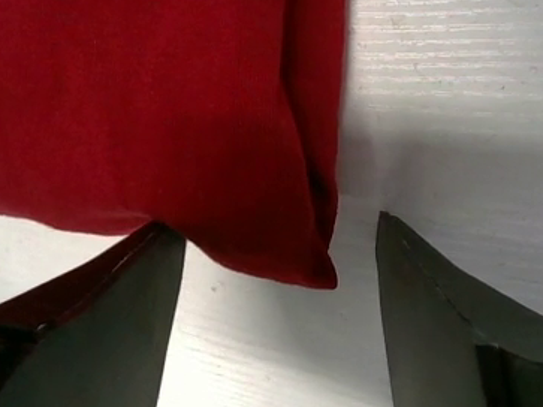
How far away from the viewer does the spot at pixel (280, 193) sit, in inches? 5.6 in
What's the camera's distance to the spot at pixel (258, 102), in inches? 5.3 in
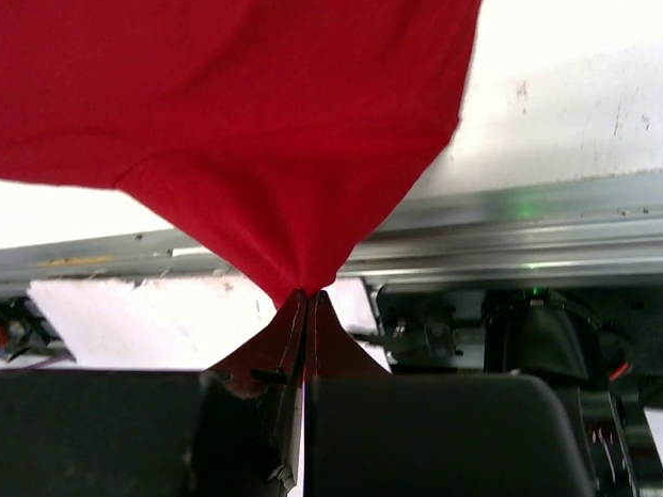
How far away from the viewer does the spot at pixel (296, 301) sit, in inches? 5.1 in
What's the camera's distance to the spot at pixel (468, 255), in inches? 10.0 in
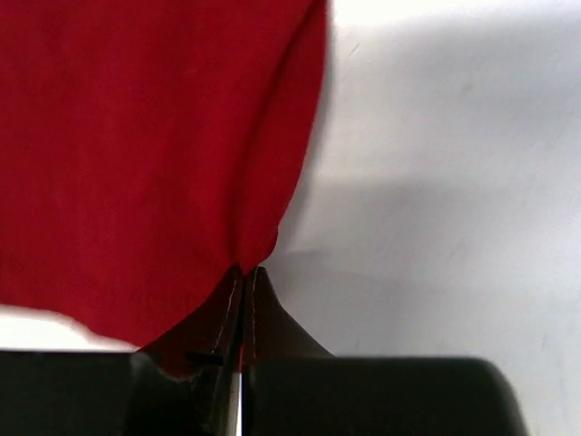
How far away from the viewer does the spot at pixel (526, 94) sit, in inches? 4.7 in
What's the camera's distance to the spot at pixel (332, 77), in inches? 5.0 in
